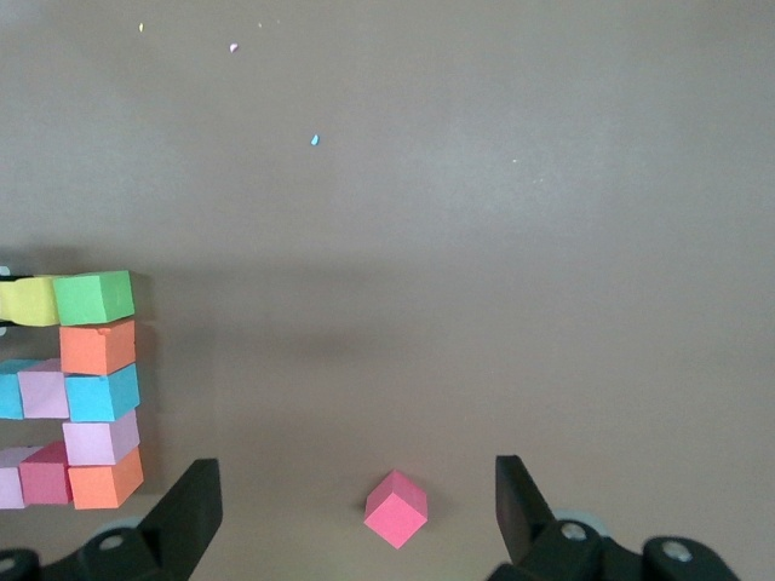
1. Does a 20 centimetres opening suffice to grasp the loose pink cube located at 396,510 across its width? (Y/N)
Y.
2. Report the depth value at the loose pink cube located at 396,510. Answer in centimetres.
60.0 centimetres, roughly.
